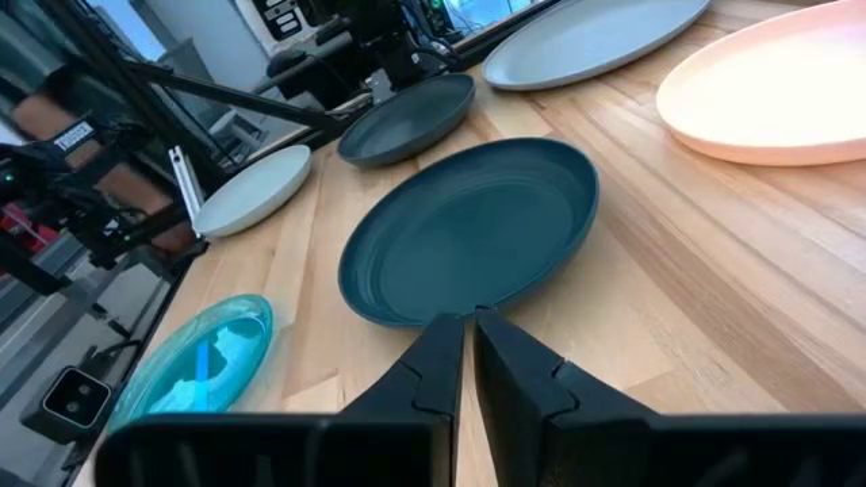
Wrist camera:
How big is the gap between the gripper tips and the dark teal plate near column 479, row 225 (millimeters)? Reply in plain English. -> Looks like 243 mm.
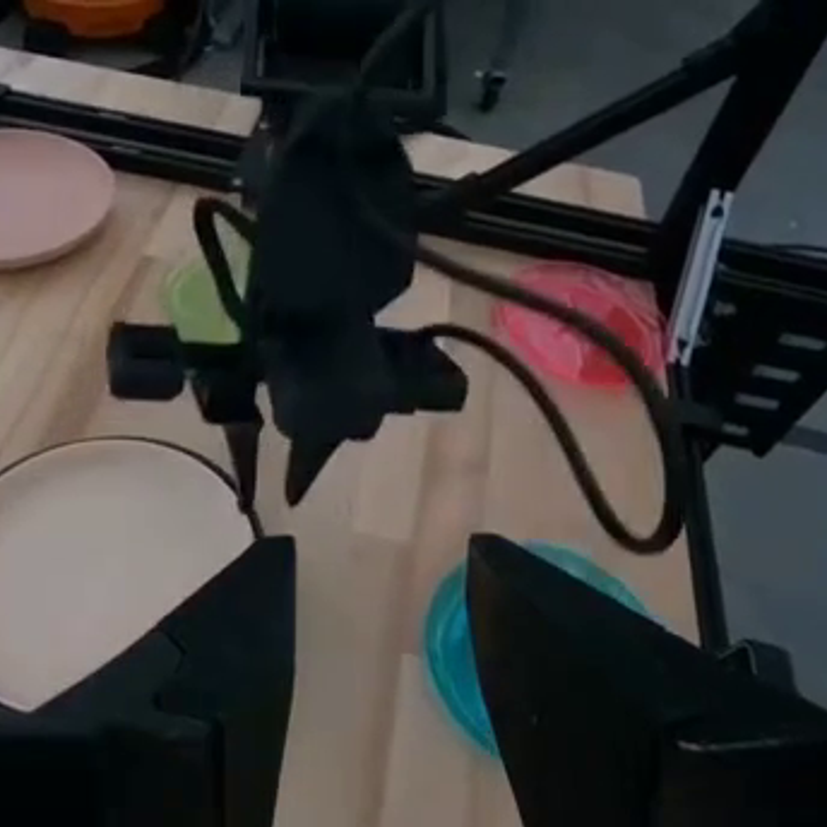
How big is the gap between the gripper tips and the dark teal plate near column 448, row 638 (millimeters)? Reply in plain English. -> Looks like 409 mm.
